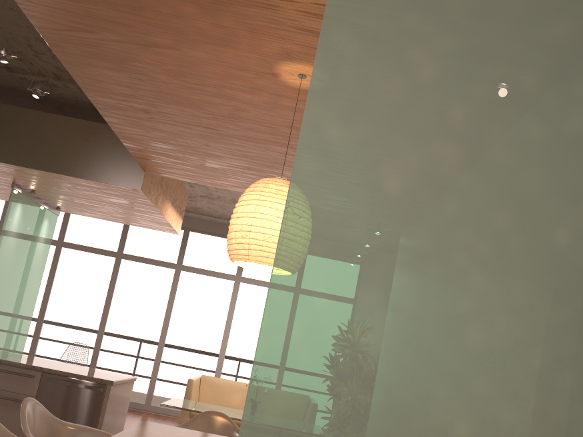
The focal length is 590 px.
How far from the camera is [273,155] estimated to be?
14.6 feet

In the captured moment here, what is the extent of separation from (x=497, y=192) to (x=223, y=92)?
346 centimetres

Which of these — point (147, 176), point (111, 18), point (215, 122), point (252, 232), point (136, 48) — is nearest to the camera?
point (252, 232)

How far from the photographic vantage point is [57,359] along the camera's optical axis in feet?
31.4

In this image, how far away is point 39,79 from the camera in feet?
18.4

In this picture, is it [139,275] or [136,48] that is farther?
[139,275]

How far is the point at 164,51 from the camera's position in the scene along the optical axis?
319 cm

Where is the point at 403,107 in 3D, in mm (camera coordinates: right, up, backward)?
(38, 37, -200)

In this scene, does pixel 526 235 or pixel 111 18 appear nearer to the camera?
pixel 526 235

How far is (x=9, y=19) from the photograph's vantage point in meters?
4.23

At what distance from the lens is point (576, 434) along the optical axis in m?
0.18

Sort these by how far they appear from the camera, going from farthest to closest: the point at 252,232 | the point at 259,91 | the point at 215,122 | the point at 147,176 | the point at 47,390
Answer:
the point at 147,176
the point at 47,390
the point at 215,122
the point at 259,91
the point at 252,232

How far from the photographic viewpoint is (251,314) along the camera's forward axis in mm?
9782

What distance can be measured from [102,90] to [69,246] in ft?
22.0

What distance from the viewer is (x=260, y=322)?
384 inches

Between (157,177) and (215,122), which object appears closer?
(215,122)

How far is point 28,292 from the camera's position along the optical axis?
7.27 meters

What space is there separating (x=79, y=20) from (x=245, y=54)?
84cm

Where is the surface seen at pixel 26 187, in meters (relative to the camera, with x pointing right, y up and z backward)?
(-2.95, 0.34, -6.67)

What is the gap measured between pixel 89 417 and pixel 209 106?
2.60 m

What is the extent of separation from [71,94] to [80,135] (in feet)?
1.33

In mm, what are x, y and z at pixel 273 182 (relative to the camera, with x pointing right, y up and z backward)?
(-88, 173, -2874)

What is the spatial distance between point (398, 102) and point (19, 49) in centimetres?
553
